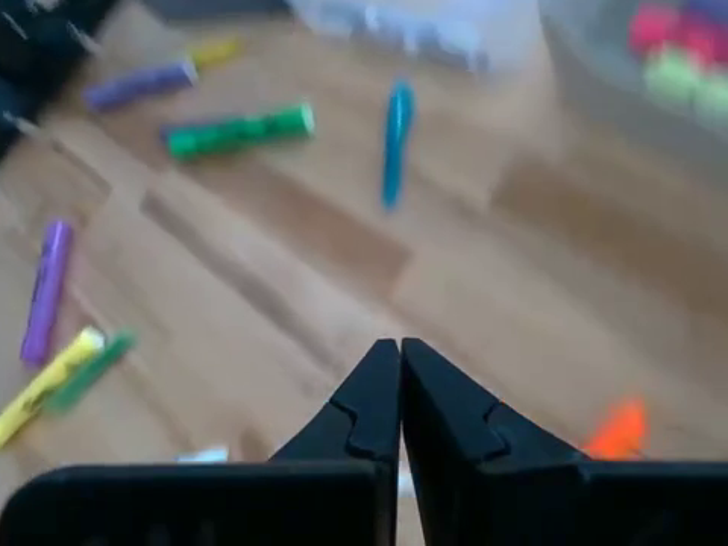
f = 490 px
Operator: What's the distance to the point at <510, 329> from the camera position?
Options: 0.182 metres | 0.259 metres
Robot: 0.259 metres
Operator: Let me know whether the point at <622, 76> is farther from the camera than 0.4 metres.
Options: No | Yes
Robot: No
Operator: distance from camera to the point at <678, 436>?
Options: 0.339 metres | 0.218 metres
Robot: 0.218 metres
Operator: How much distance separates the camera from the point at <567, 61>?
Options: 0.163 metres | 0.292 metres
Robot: 0.292 metres
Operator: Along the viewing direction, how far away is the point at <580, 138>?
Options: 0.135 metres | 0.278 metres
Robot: 0.278 metres
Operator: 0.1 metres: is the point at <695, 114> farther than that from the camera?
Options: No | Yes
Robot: Yes
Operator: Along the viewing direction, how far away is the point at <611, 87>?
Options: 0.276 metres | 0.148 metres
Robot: 0.276 metres
